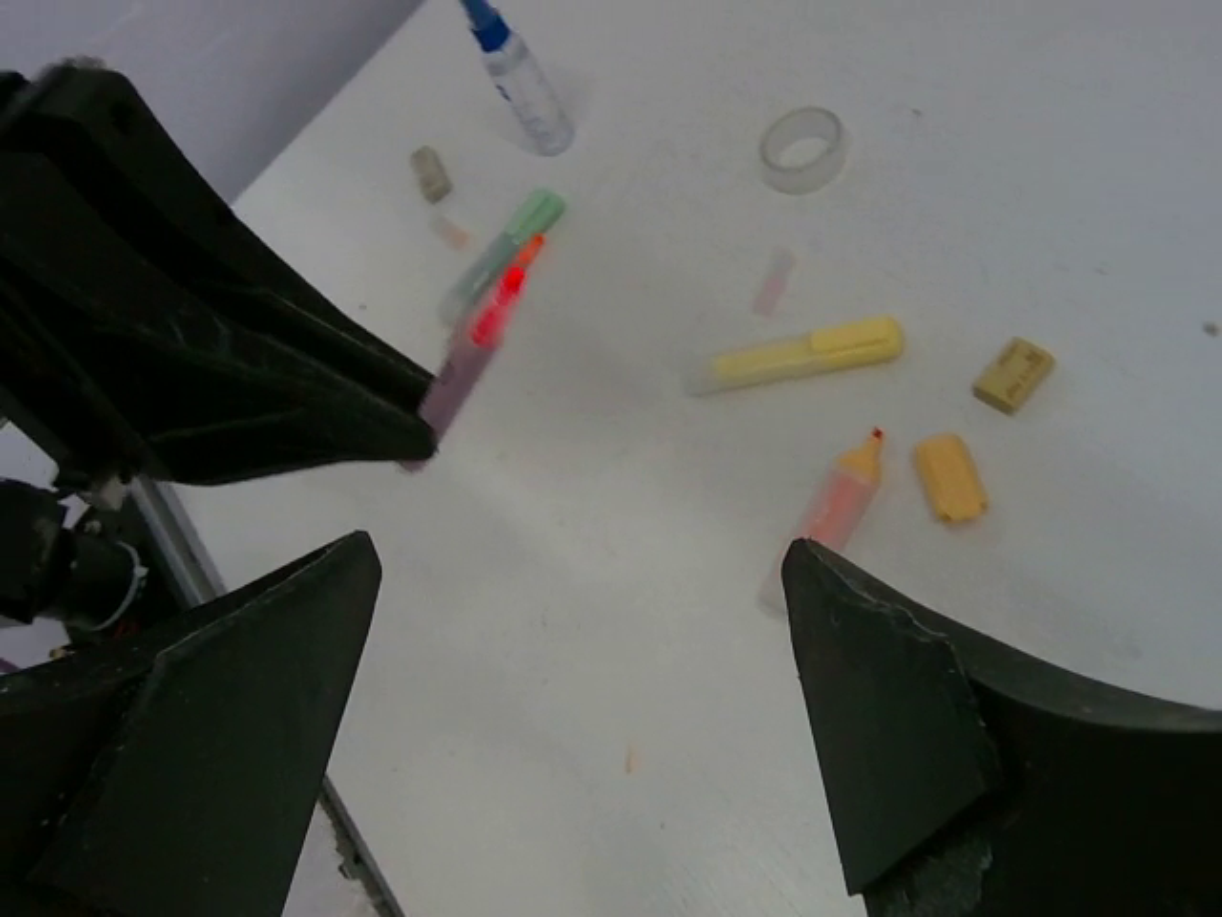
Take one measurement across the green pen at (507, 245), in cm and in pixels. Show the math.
Real size ≈ 11.8 cm
Endpoints: (441, 317), (554, 195)
Size in pixels = √((554 − 441)² + (317 − 195)²) = 166 px
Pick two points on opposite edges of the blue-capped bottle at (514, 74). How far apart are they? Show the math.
Real size ≈ 3.1 cm
Endpoints: (497, 85), (536, 61)
Size in pixels = √((536 − 497)² + (85 − 61)²) = 46 px
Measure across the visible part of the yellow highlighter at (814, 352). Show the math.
Real size ≈ 11.7 cm
Endpoints: (690, 377), (901, 335)
Size in pixels = √((901 − 690)² + (377 − 335)²) = 215 px
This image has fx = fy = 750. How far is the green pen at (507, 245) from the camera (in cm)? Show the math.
Distance = focal length × real size ÷ size in pixels = 750 × 11.8 ÷ 166 = 53.3 cm
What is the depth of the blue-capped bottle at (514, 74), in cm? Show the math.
Distance = focal length × real size ÷ size in pixels = 750 × 3.1 ÷ 46 = 50.5 cm
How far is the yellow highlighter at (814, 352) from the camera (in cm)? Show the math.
Distance = focal length × real size ÷ size in pixels = 750 × 11.7 ÷ 215 = 40.8 cm
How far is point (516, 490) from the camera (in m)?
0.46
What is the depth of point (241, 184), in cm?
74.8
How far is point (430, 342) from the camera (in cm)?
53.6
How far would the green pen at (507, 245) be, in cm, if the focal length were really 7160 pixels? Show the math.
Distance = focal length × real size ÷ size in pixels = 7160 × 11.8 ÷ 166 = 509.0 cm
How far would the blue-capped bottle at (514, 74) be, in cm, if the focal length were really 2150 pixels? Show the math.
Distance = focal length × real size ÷ size in pixels = 2150 × 3.1 ÷ 46 = 144.9 cm
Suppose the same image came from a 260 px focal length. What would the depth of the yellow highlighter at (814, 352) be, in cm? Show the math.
Distance = focal length × real size ÷ size in pixels = 260 × 11.7 ÷ 215 = 14.1 cm
